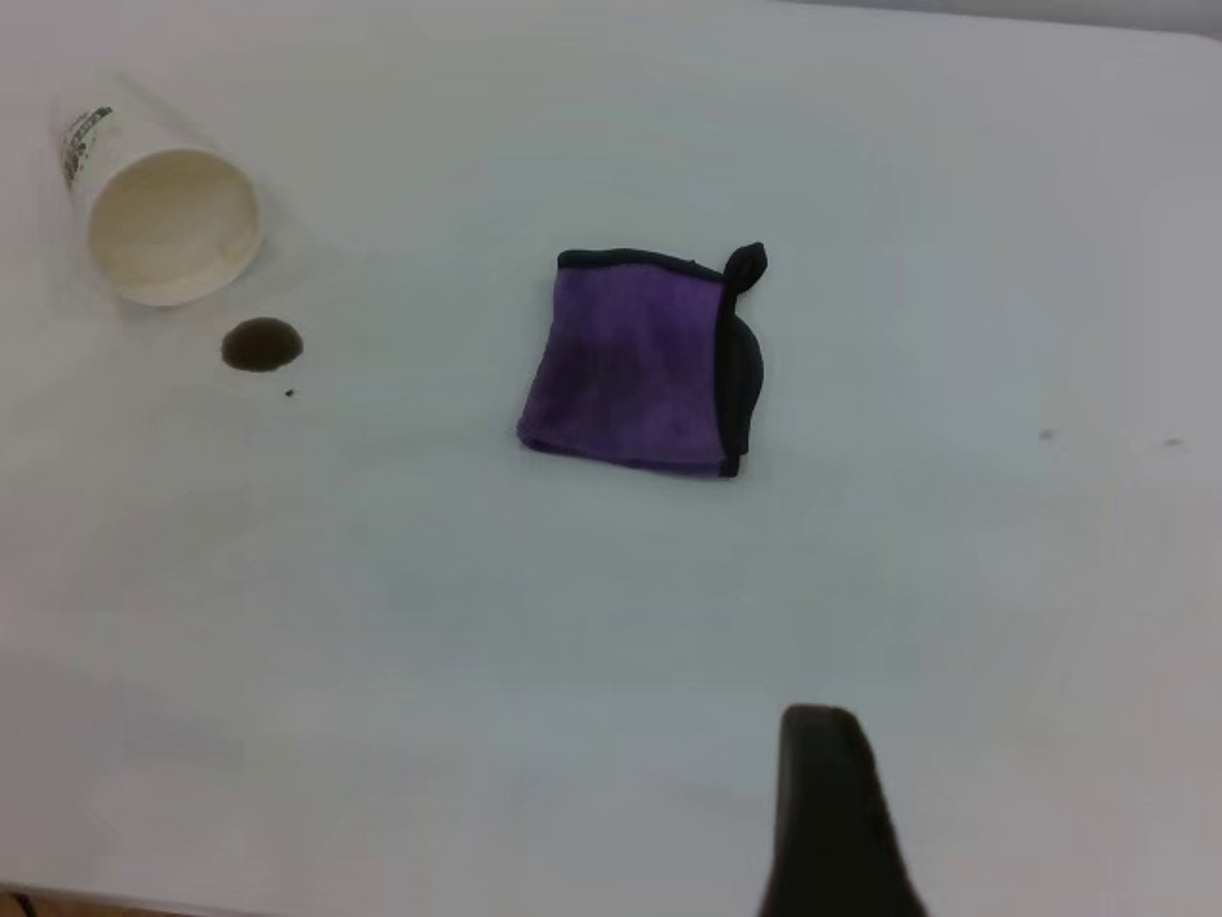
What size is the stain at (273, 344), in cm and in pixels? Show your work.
Actual span ≈ 4.1 cm
Opposite edges: (222, 344), (302, 344)
Apparent span = 302 − 222 = 80 px
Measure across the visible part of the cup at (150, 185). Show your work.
Actual span ≈ 7.6 cm
Opposite edges: (81, 226), (214, 148)
Apparent span = √((214 − 81)² + (226 − 148)²) = 154 px
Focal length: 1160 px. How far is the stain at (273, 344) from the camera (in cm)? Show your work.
Distance from the camera = focal length × actual span ÷ apparent span = 1160 × 4.1 ÷ 80 = 59.5 cm
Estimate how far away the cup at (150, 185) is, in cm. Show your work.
Distance from the camera = focal length × actual span ÷ apparent span = 1160 × 7.6 ÷ 154 = 57.2 cm
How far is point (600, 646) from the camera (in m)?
0.506
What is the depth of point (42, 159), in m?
0.664
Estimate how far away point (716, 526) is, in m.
0.538
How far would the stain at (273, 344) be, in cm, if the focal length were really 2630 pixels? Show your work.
Distance from the camera = focal length × actual span ÷ apparent span = 2630 × 4.1 ÷ 80 = 134.8 cm
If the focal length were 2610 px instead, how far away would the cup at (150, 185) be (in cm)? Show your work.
Distance from the camera = focal length × actual span ÷ apparent span = 2610 × 7.6 ÷ 154 = 128.8 cm
